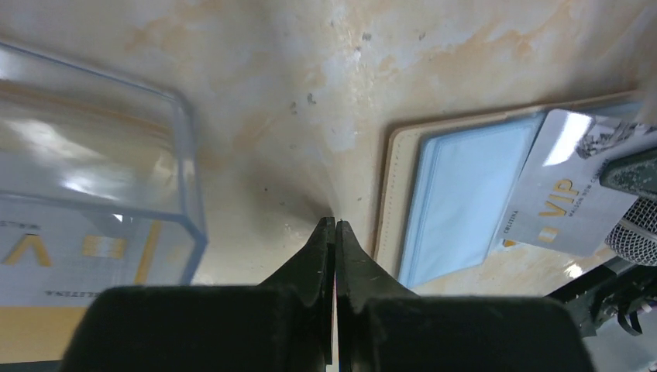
Guess how far the spot at pixel (294, 215) is from the lens.
About 0.144 meters from the camera.
Find which of the spot at pixel (569, 232) and the spot at pixel (16, 173) lies farther from the camera.
That would be the spot at pixel (569, 232).
between the spot at pixel (33, 37) and the spot at pixel (184, 280) which is further from camera
The spot at pixel (184, 280).
How much distance separates the camera from the spot at pixel (249, 85)?
Roughly 0.108 meters.
How far off is the spot at pixel (68, 35) from whoever took this picture?
0.085 meters or so.
Compute the norm of the vector from the spot at pixel (184, 280) to the spot at pixel (569, 232).
Just about 0.196 meters.
What is the direct line distance between the spot at pixel (68, 35) and the spot at pixel (16, 173)?
Roughly 0.042 meters in a straight line.
Q: distance between the spot at pixel (33, 37) and the spot at pixel (249, 85)?
Close to 0.054 meters.
